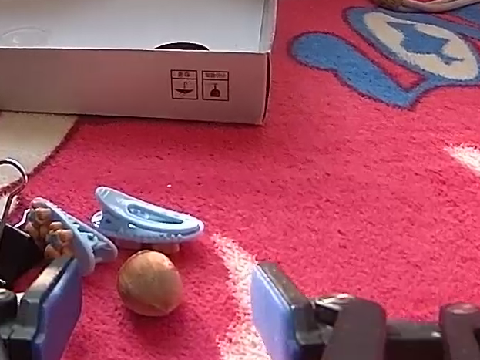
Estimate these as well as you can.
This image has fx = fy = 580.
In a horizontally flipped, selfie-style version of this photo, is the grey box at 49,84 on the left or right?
Right.
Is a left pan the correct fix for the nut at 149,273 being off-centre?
Yes.
